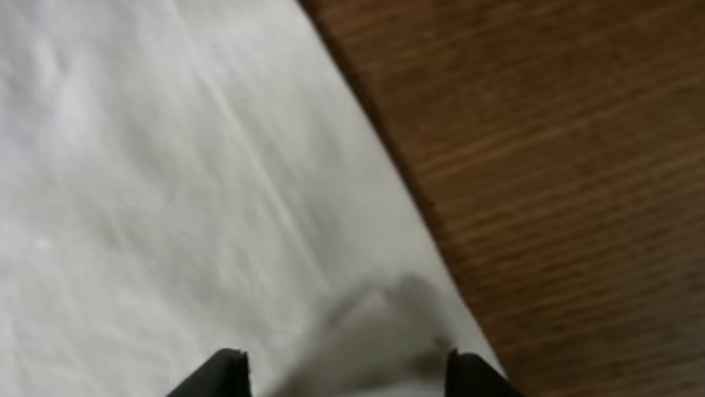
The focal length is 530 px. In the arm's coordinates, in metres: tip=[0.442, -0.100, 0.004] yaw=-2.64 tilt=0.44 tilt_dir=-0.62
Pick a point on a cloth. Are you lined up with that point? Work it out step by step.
Cloth: pixel (121, 206)
Spot straight below the gripper: (358, 354)
Gap right in the image ≈ -0.055 m
Gap up in the image ≈ 0.028 m
Image right, in the arm's axes = (cos(yaw), sin(yaw)) = (cos(-2.64), sin(-2.64)) = (-0.877, -0.481)
Image up, in the arm's axes = (-sin(yaw), cos(yaw)) = (0.481, -0.877)
Move = gap right × image right + gap up × image up = -0.055 × (-0.877, -0.481) + 0.028 × (0.481, -0.877) = (0.062, 0.002) m
New position = tip + move = (0.442, -0.100) + (0.062, 0.002) = (0.504, -0.098) m
Distance to move = √(0.062² + 0.002²) = 0.062 m
Lined up (within 0.02 m)? 0.062 ≥ 0.02, so no
